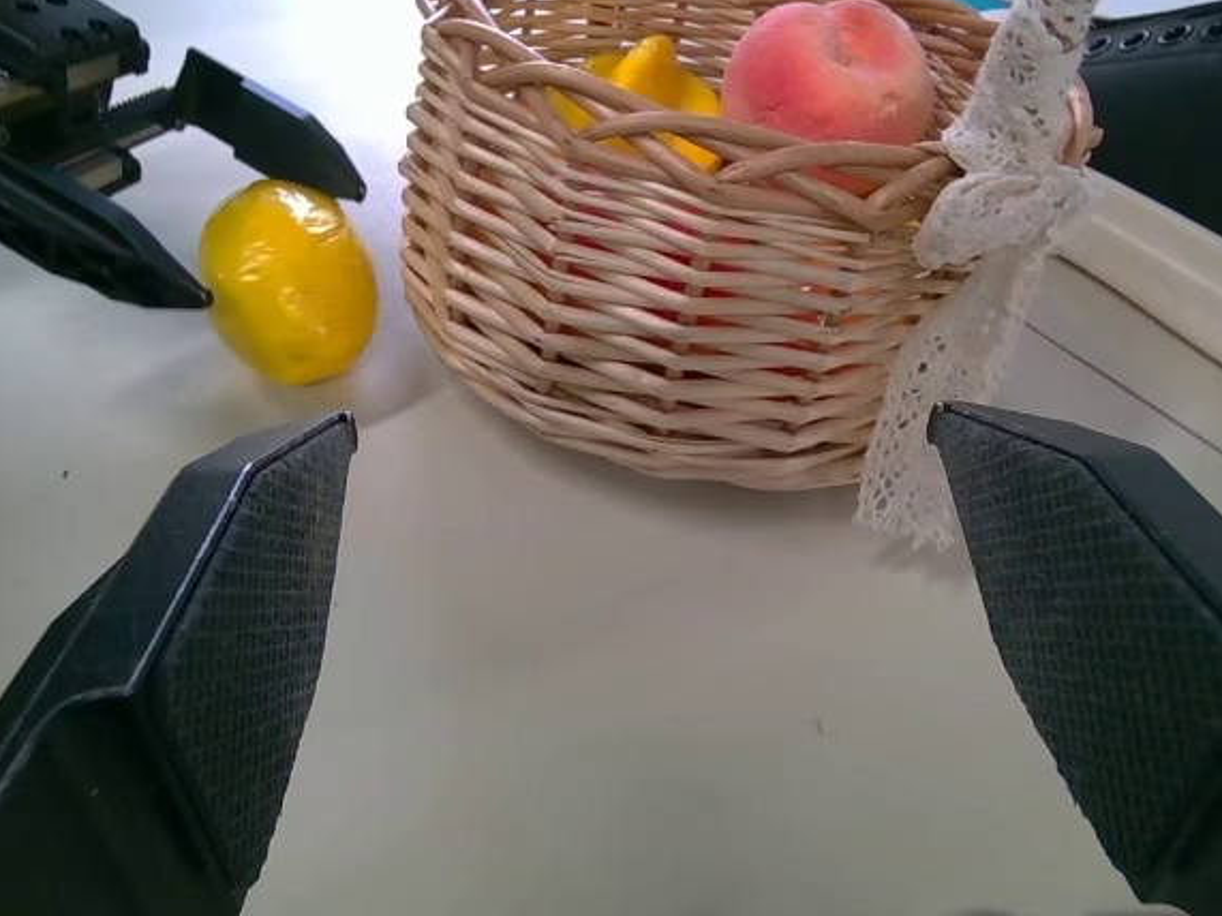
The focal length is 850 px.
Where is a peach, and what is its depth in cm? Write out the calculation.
Location: (827, 69)
Endpoints: (728, 63), (928, 74)
Span in pixels = √((928 - 728)² + (74 - 63)²) = 200 px
Real span ≈ 6.3 cm
Depth = focal length × real span / span in pixels = 850 × 6.3 / 200 = 26.8 cm
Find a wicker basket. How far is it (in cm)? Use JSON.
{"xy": [688, 296], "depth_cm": 19.7}
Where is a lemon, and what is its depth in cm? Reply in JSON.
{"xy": [289, 279], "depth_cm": 24.6}
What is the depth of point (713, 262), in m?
0.193
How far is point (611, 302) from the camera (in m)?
0.208
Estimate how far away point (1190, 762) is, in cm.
6.1
